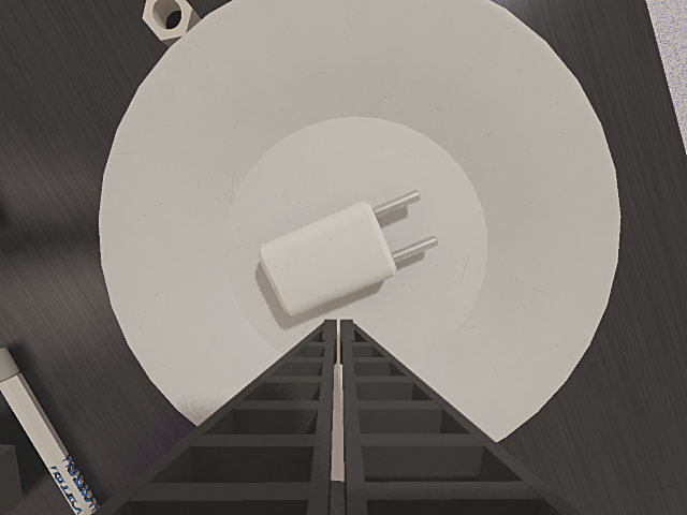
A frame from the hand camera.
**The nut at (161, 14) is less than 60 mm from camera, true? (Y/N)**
N.

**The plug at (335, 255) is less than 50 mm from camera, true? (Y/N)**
N.

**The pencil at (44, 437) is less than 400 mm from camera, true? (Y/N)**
Y.

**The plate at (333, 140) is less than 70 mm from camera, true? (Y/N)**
N.

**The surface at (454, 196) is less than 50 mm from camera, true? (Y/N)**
N.

